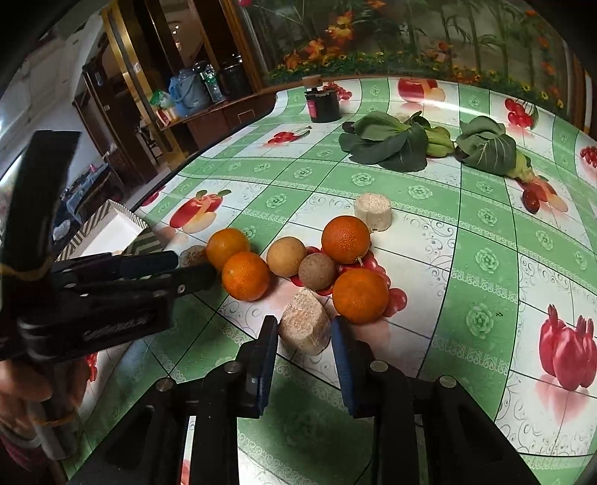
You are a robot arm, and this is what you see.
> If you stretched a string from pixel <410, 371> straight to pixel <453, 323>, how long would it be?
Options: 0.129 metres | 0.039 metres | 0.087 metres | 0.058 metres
0.039 metres
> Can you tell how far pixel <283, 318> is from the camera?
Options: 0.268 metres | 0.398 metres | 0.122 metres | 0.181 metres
0.122 metres
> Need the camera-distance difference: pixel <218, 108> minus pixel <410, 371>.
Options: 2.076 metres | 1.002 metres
1.002 metres
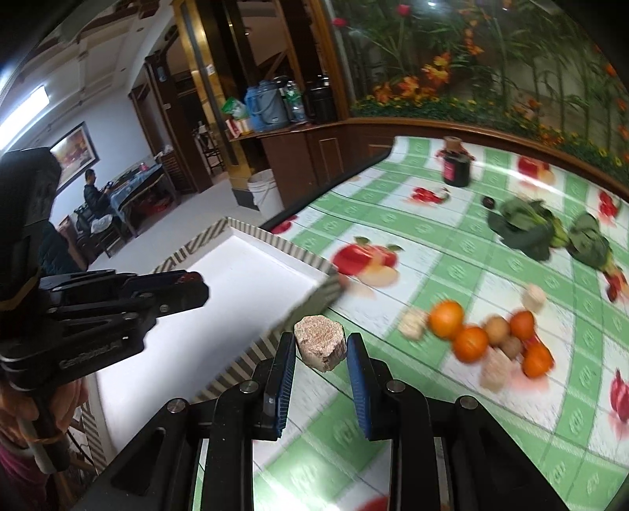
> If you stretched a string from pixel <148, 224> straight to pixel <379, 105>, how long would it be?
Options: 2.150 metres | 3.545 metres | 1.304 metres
3.545 metres
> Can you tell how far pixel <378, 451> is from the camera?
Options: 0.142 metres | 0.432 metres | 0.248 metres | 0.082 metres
0.142 metres
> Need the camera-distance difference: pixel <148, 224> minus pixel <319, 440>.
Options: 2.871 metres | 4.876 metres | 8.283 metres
2.871 metres
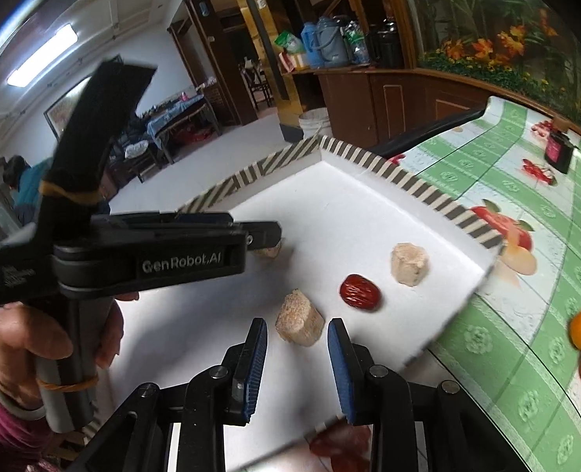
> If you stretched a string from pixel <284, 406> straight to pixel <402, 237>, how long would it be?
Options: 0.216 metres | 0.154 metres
0.154 metres
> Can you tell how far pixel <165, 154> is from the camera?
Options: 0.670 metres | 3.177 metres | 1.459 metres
3.177 metres
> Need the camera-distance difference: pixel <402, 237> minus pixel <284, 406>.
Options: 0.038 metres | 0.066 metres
0.066 metres
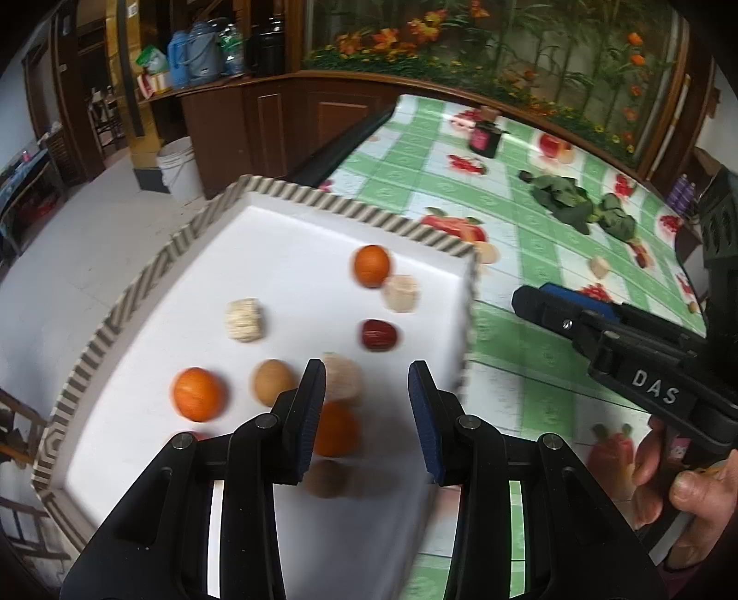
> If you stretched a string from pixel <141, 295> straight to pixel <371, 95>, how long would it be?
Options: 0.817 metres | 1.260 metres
1.260 metres
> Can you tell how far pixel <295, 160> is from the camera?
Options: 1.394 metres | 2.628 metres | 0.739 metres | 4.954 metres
1.394 metres
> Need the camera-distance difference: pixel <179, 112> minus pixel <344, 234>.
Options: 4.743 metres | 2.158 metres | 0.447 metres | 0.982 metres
0.982 metres
